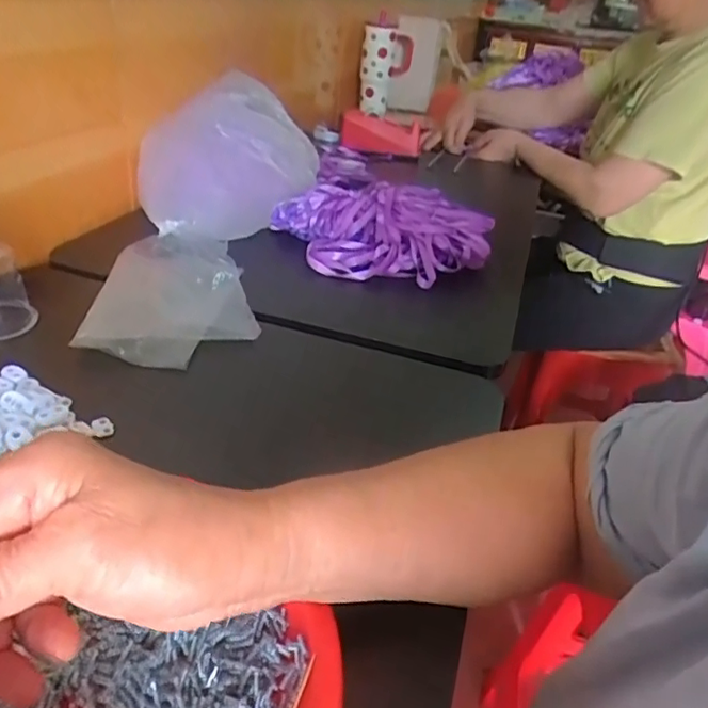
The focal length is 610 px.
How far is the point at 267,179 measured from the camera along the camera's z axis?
0.747m

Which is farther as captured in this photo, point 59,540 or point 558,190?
point 558,190

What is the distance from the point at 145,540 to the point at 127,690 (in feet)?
0.361

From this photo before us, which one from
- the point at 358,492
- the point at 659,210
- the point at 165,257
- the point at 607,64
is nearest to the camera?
the point at 358,492

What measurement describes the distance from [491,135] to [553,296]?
410 millimetres

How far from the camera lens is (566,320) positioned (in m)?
1.188

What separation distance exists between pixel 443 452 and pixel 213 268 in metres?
0.392

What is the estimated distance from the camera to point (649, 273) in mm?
1199

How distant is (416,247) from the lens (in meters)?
0.725

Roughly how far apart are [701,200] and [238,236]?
863mm

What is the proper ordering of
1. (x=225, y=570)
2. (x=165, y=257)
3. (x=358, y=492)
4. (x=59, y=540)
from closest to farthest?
(x=59, y=540), (x=225, y=570), (x=358, y=492), (x=165, y=257)

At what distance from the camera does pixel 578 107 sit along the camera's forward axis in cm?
160.4

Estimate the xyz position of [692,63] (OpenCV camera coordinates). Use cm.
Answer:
(58.6, -50.3, 106.3)

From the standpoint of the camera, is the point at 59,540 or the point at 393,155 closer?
the point at 59,540

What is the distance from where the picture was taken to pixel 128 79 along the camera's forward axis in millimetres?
733

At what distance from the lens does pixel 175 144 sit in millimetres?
705

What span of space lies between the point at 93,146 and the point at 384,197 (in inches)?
13.93

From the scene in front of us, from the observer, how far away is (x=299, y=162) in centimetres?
79.7

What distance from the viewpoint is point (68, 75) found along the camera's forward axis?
2.255ft

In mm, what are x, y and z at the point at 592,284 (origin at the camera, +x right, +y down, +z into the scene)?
(459, -135, 1183)

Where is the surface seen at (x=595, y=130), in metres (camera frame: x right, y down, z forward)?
(0.503, -0.465, 1.279)

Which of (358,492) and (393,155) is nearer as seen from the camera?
(358,492)

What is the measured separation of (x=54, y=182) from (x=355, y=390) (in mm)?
406
